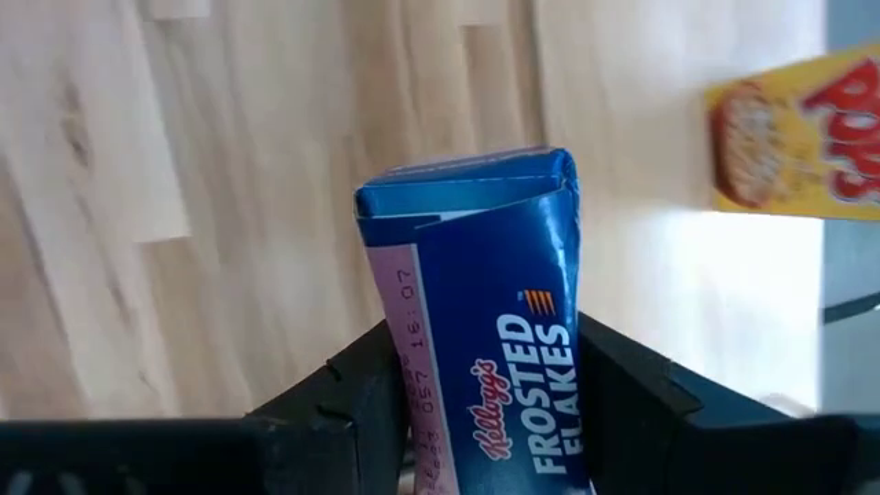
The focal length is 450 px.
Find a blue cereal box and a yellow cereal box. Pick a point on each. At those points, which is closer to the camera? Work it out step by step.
Blue cereal box: at (469, 220), depth ≈ 7.1 cm
Yellow cereal box: at (792, 116), depth ≈ 21.0 cm
Depths: 7.1 < 21.0
Answer: blue cereal box
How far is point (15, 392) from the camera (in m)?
0.296
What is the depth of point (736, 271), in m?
0.276
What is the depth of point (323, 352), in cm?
35.5
